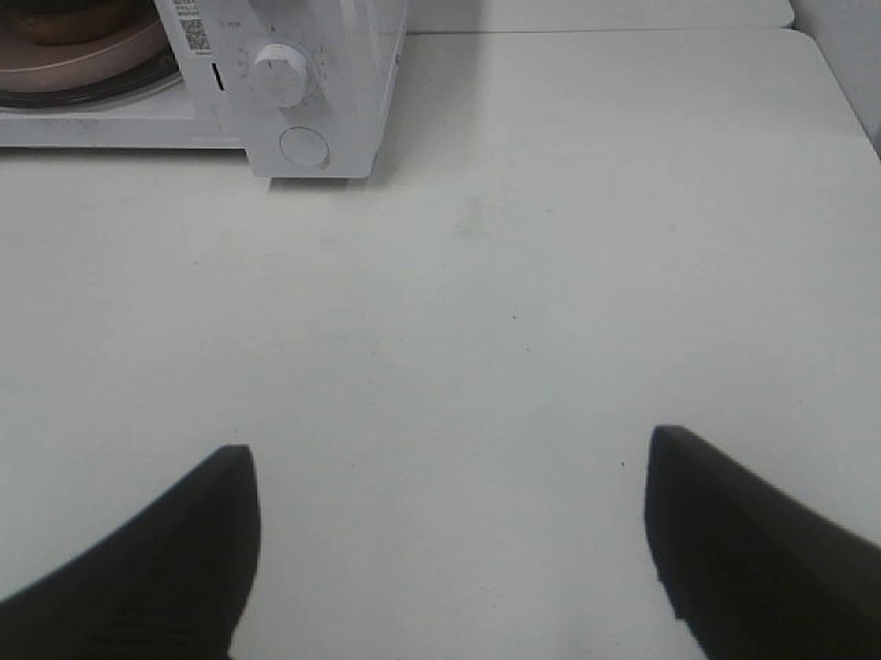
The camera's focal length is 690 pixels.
**Question:** What's the round button at 304,147's width?
**Answer:** 0.035 metres

**Question:** Camera-to-round button at 304,147 range?
**Answer:** 0.511 metres

**Question:** How far back from the lens is the microwave?
**Answer:** 0.451 metres

